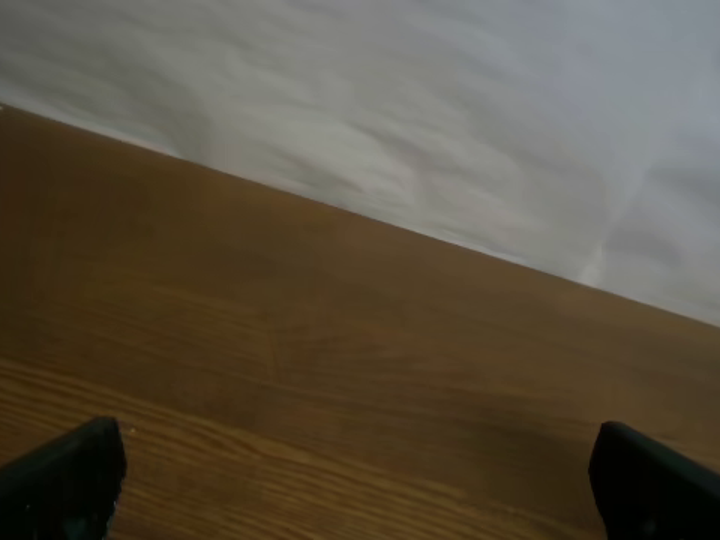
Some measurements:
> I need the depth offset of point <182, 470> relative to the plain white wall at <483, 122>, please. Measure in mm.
-305
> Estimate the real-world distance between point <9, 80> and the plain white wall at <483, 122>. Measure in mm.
597
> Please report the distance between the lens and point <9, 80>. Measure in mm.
606
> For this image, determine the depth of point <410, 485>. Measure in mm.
304
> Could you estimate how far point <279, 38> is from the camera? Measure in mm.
552
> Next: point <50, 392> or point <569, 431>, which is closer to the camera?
point <50, 392>
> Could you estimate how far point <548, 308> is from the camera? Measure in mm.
567
